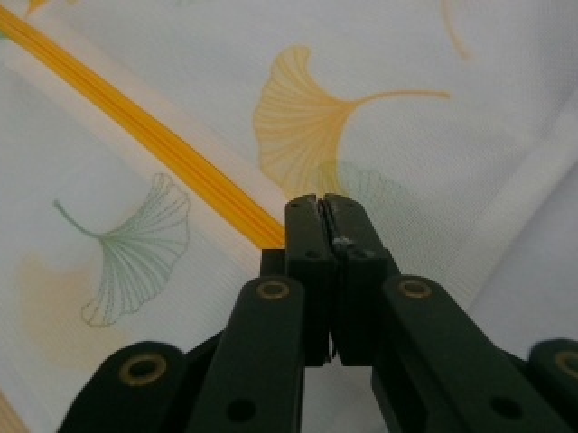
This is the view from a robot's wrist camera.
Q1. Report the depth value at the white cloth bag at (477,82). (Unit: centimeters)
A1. Its depth is about 12.5cm.

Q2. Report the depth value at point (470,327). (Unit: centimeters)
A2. Its depth is about 6.0cm.

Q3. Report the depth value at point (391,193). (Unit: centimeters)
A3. Its depth is about 12.4cm.

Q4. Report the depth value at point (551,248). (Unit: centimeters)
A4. Its depth is about 10.8cm.

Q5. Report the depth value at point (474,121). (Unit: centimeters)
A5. Its depth is about 12.2cm.

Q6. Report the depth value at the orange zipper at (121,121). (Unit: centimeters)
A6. Its depth is about 15.9cm.

